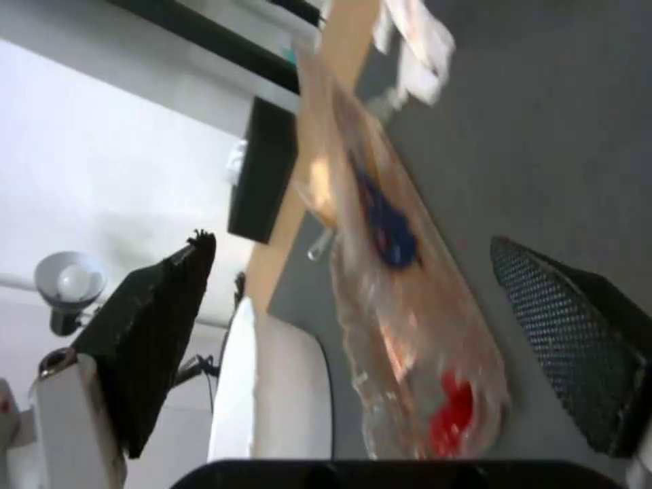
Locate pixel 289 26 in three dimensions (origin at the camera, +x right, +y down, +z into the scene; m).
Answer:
(-0.138, -0.600, 1.225)

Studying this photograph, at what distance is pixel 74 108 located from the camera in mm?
667

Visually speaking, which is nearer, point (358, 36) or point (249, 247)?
point (358, 36)

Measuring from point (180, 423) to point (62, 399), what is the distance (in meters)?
1.321

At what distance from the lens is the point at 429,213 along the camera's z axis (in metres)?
0.259

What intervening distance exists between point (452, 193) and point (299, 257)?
0.317m

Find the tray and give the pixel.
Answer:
[401, 299]

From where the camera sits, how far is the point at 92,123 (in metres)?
0.689

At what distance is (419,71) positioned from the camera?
280 millimetres

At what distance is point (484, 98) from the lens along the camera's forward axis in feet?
0.743

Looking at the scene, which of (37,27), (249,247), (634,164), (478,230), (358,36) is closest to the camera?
(634,164)

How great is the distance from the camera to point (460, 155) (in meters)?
0.240

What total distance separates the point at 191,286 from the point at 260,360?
21.6cm

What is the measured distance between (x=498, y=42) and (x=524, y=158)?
0.236ft

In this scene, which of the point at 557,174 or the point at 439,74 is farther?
the point at 439,74

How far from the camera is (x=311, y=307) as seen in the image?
17.63 inches

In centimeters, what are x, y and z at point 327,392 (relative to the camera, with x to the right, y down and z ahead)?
(0.1, 11.8, 34.4)

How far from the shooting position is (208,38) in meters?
0.757
